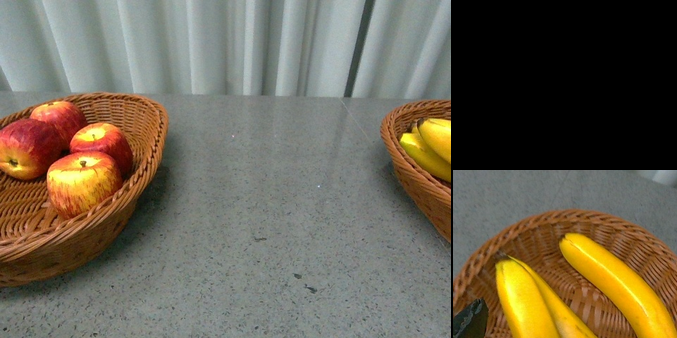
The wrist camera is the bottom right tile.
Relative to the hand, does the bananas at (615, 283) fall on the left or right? Right
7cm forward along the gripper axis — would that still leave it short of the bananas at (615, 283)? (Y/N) Y
